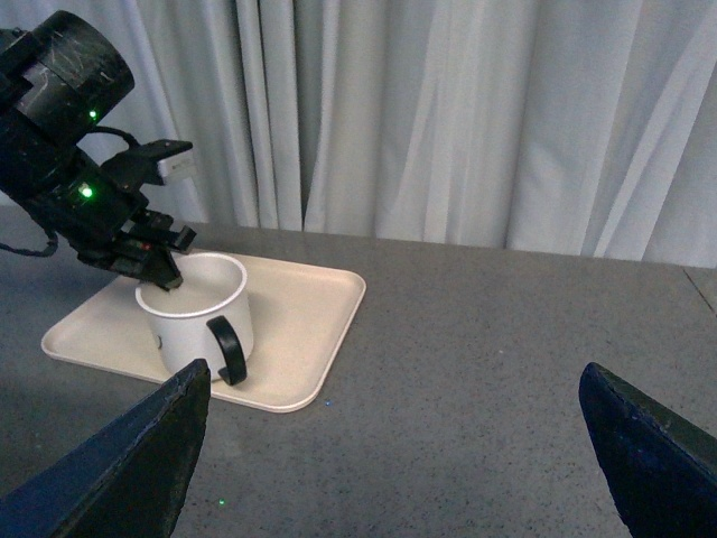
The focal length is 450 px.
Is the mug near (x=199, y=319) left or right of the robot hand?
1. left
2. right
1. left
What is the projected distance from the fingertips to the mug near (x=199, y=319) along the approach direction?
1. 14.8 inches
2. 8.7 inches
2. 8.7 inches
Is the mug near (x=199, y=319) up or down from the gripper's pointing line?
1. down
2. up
1. down
